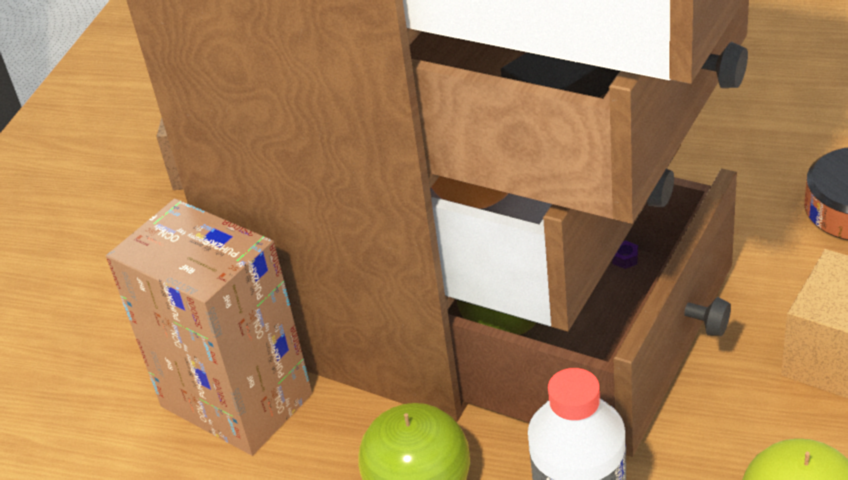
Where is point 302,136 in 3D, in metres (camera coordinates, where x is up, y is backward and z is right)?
(0.065, -0.839, -0.076)

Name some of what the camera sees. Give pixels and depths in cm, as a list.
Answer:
- nut (628, 258): 103.5 cm

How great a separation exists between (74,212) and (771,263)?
1.976 ft

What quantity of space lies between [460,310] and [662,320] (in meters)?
0.17

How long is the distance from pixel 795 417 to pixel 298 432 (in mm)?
351

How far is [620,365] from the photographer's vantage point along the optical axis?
85.0cm

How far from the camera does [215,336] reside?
0.88 metres

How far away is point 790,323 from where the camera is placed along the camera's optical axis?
91.9 cm

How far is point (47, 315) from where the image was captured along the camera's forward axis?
1094 millimetres

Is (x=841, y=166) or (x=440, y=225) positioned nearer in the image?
(x=440, y=225)

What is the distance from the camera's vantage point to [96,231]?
3.832ft

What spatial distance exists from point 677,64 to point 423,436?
0.31m

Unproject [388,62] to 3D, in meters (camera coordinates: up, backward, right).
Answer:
(0.101, -0.761, -0.020)

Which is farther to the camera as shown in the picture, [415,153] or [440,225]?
[440,225]

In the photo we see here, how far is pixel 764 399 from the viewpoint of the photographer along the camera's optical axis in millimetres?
942

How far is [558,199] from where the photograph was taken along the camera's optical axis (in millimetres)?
785

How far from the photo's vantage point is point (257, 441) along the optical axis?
37.60 inches
